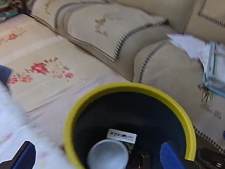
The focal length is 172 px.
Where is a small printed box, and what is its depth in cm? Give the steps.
Pixel: (121, 137)
Opposite edges: (107, 137), (134, 144)
Size in the image = sqrt((134 - 107)^2 + (144 - 137)^2) = 28 px
Physical size ≈ 7.0 cm
Distance from the camera = focal length * physical size / size in the image = 172 * 7.0 / 28 = 43.0 cm
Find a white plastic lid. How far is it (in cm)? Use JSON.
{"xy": [107, 161], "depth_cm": 37.7}
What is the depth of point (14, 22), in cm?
184.6
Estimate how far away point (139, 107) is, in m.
0.38
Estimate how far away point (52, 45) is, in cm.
139.6
